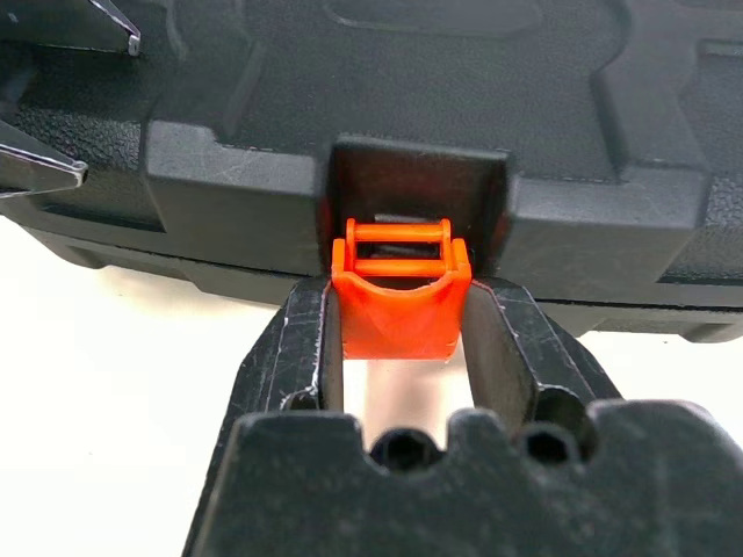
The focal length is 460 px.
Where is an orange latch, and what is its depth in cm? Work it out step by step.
Position in the image: (386, 322)
Opposite edges: (334, 288), (466, 289)
Apparent size = sqrt((466 - 334)^2 + (289 - 288)^2) = 132 px
Real size: about 2.8 cm
Distance = focal length * real size / apparent size = 460 * 2.8 / 132 = 9.8 cm
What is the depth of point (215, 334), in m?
0.129
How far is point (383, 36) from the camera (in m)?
0.110
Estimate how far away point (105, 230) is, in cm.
10.7
